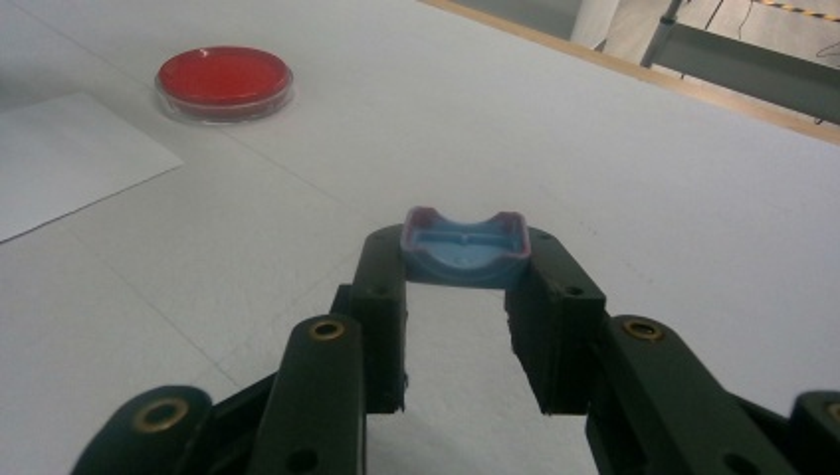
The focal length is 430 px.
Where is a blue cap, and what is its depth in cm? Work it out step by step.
Pixel: (466, 250)
Edge pixels: (400, 244), (529, 252)
Span in pixels = sqrt((529 - 400)^2 + (252 - 244)^2) = 129 px
Actual span: about 2.4 cm
Depth = focal length * actual span / span in pixels = 430 * 2.4 / 129 = 8.0 cm
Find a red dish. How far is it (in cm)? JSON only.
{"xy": [224, 82], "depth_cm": 26.0}
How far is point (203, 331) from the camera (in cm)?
15.5
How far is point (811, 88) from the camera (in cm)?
128.1
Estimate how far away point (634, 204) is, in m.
0.243
